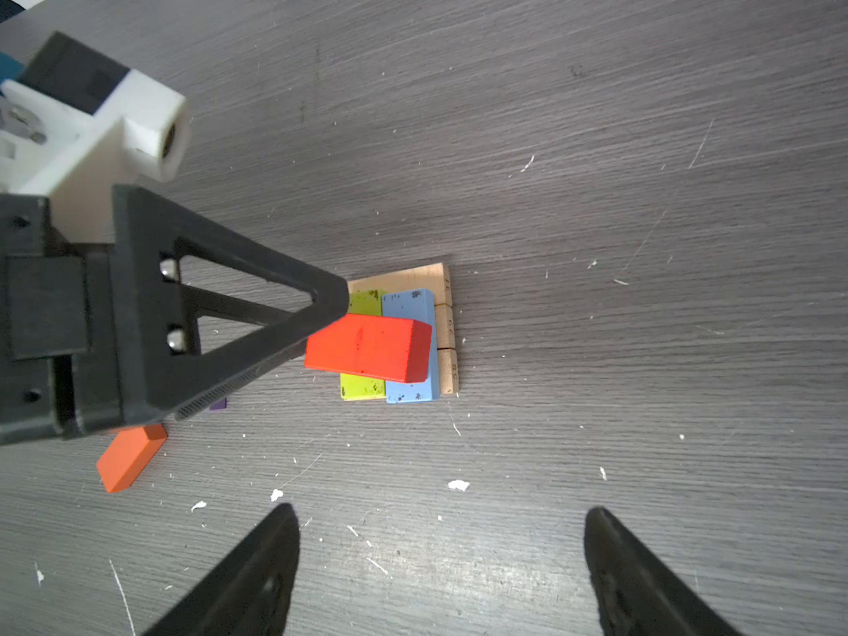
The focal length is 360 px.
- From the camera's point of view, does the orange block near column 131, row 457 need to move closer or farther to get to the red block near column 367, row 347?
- closer
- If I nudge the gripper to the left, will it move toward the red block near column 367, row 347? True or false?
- true
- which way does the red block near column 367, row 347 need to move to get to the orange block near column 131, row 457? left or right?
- left
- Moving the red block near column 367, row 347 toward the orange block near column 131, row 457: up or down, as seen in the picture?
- down
